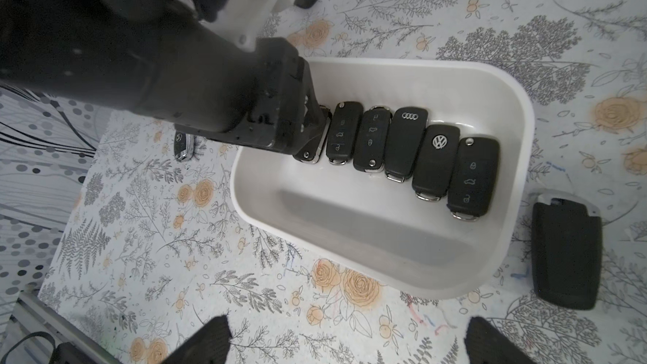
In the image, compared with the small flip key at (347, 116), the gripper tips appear lower.
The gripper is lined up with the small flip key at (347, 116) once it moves 0 cm left and 4 cm up.
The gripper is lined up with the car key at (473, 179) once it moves 10 cm right and 0 cm up.
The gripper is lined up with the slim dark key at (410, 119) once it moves 6 cm right and 4 cm up.
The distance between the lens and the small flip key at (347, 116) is 27 cm.
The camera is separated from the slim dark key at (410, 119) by 24 cm.
